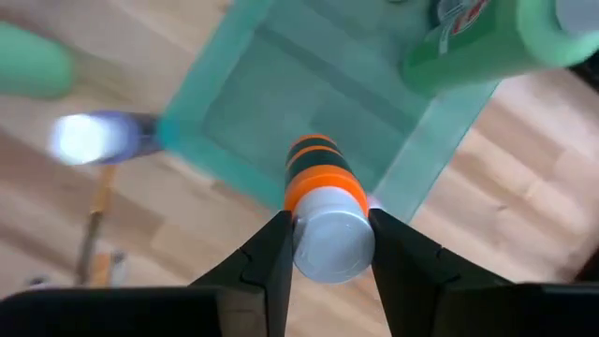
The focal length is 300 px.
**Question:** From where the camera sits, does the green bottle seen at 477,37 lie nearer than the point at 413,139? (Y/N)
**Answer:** Y

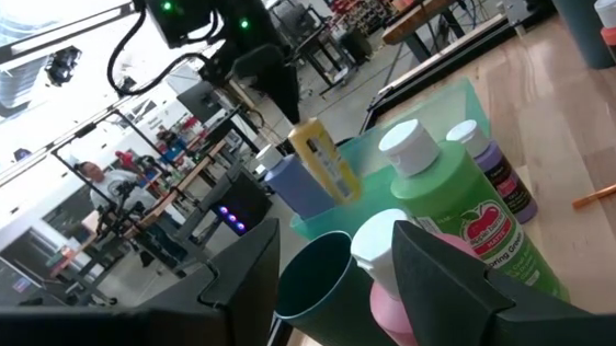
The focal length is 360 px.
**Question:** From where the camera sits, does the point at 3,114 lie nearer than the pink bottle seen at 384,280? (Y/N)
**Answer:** N

